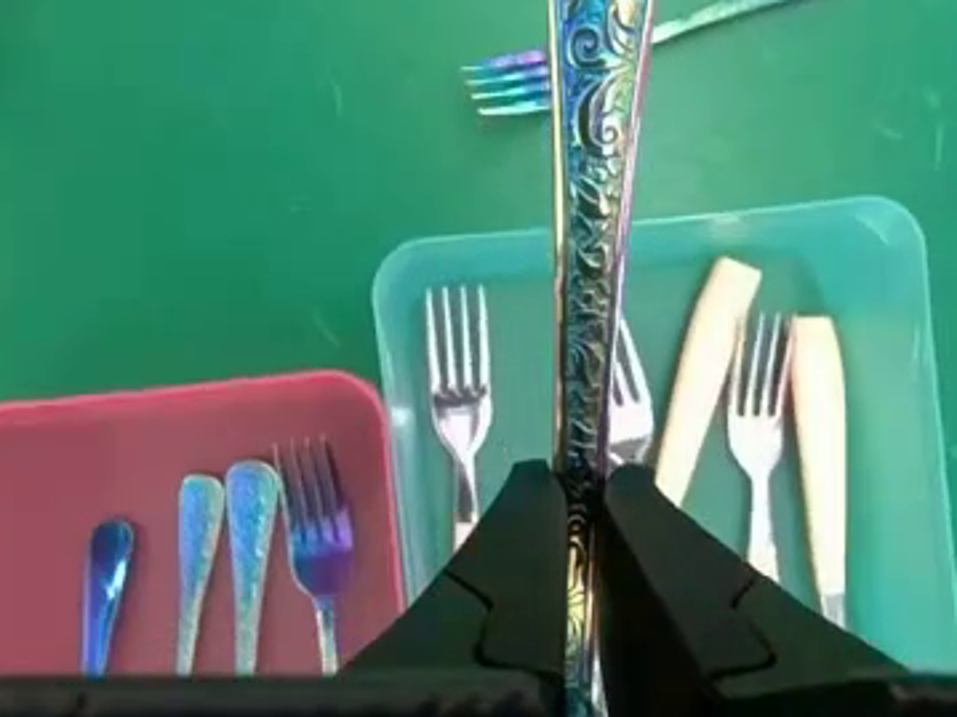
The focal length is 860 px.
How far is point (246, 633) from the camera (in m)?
0.341
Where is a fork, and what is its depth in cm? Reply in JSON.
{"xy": [318, 513], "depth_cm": 34.3}
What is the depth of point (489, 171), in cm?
35.1
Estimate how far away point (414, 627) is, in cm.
6.4
